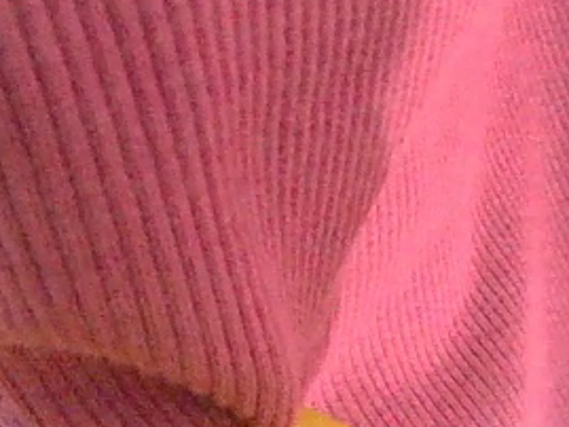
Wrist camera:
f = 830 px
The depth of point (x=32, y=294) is 61 mm.
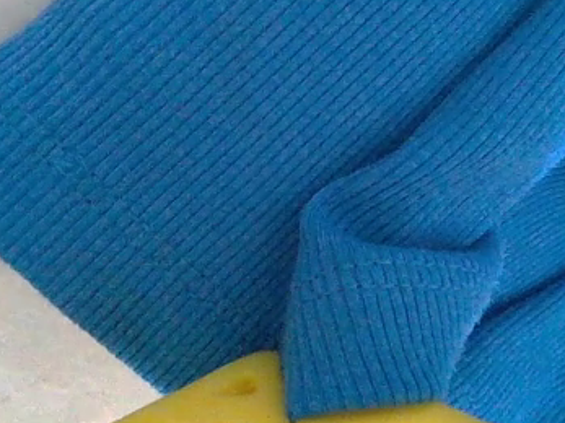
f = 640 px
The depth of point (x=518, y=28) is 98 mm.
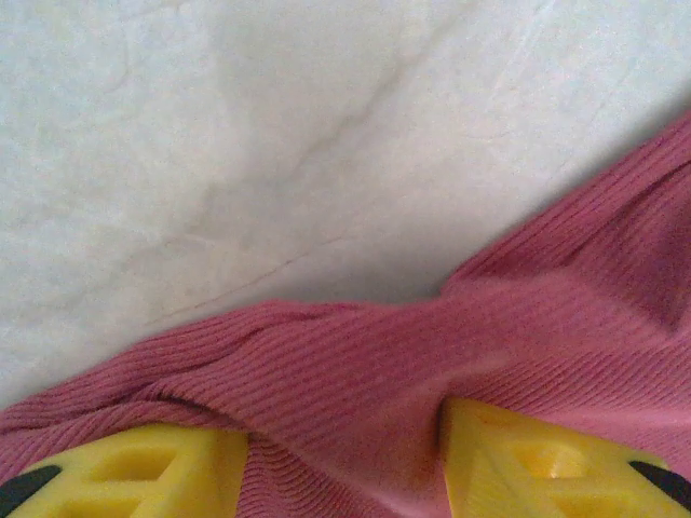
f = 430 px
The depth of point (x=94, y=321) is 81 mm.
